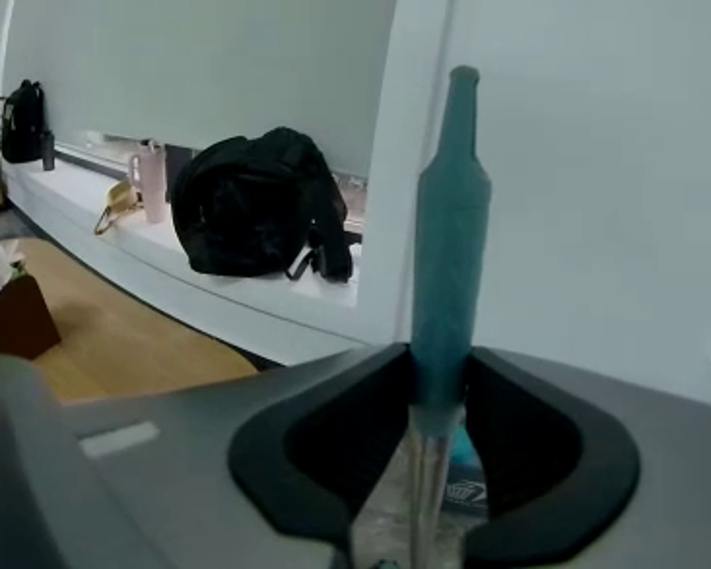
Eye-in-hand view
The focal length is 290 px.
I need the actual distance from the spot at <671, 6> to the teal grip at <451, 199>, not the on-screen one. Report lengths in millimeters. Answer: 666
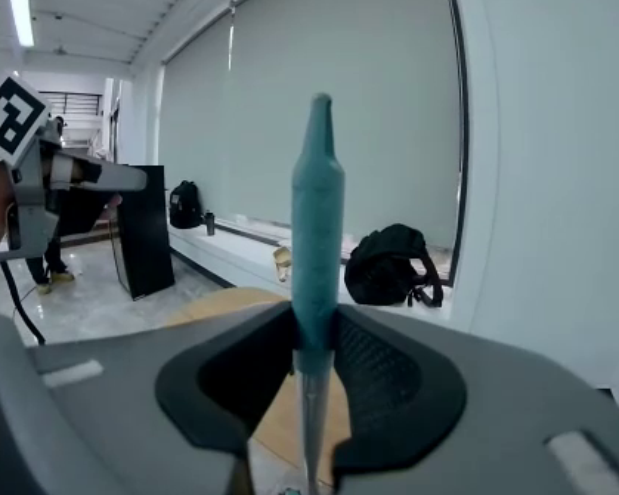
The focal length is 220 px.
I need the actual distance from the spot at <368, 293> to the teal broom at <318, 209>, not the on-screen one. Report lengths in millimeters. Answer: 973
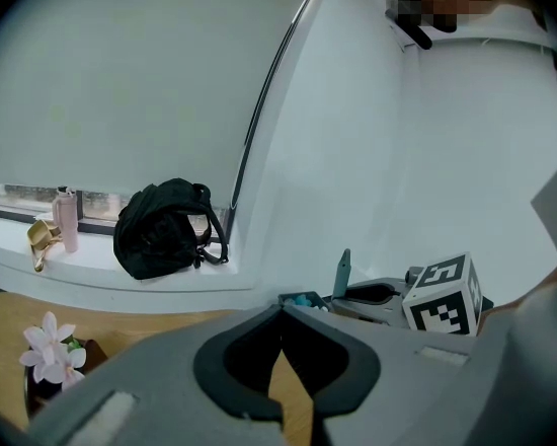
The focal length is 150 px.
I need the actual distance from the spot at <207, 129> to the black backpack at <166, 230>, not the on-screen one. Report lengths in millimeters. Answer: 490
